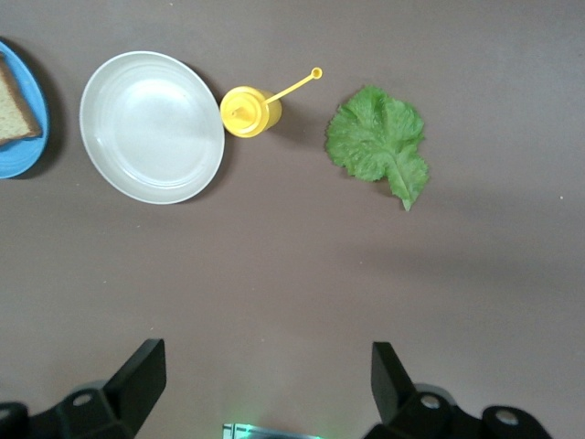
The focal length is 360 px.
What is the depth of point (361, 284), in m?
0.54
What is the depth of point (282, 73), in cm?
45.5
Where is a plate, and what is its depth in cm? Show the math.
Pixel: (151, 125)
Endpoints: (95, 71), (208, 184)
Apparent size = √((208 - 95)² + (184 - 71)²) = 160 px
True size ≈ 20.0 cm
Depth = focal length × true size / apparent size = 360 × 20.0 / 160 = 45.0 cm
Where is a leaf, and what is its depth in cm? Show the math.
Pixel: (375, 132)
Endpoints: (337, 113), (427, 169)
Apparent size = √((427 - 337)² + (169 - 113)²) = 106 px
True size ≈ 13.9 cm
Depth = focal length × true size / apparent size = 360 × 13.9 / 106 = 47.2 cm
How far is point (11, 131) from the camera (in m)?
0.49
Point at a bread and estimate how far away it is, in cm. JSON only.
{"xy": [19, 123], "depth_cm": 48.6}
